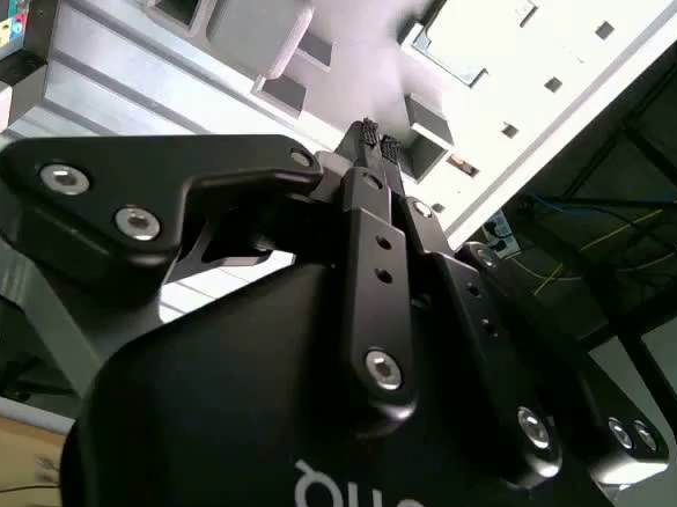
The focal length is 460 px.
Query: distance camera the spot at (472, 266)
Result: 12.7 centimetres
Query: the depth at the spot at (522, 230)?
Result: 138.8 centimetres
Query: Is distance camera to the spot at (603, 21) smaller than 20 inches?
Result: yes
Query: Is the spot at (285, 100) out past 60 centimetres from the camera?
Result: no
